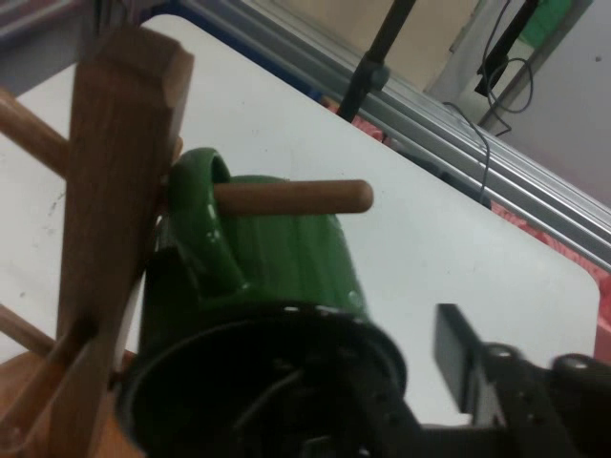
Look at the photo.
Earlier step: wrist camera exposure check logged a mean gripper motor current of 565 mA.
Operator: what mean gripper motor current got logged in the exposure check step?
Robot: The logged mean gripper motor current was 565 mA.
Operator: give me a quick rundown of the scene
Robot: A green mug hangs by its handle from a wooden rack, with its open end facing the camera. Behind it is a white tabletop, with metal rails and a dark cable along the far side. Dark gripper parts show at the lower right.
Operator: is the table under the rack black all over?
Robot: No, the tabletop is white.
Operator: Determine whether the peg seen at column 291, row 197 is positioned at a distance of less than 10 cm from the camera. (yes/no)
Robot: No
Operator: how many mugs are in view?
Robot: There is one mug in view.
